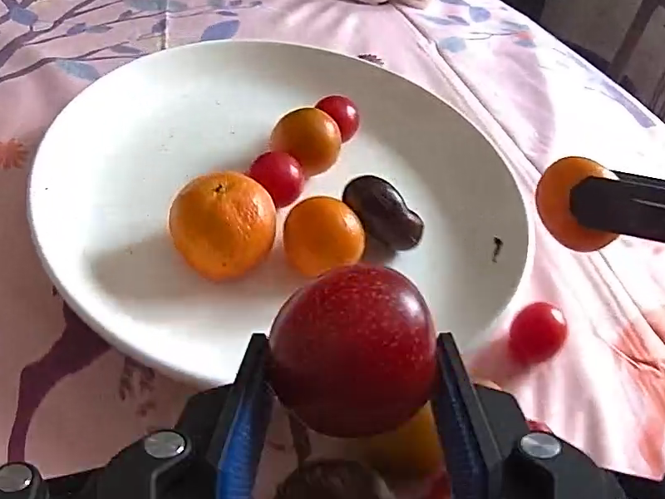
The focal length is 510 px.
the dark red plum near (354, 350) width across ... 3.5 centimeters
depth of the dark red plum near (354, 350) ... 10.0 centimeters
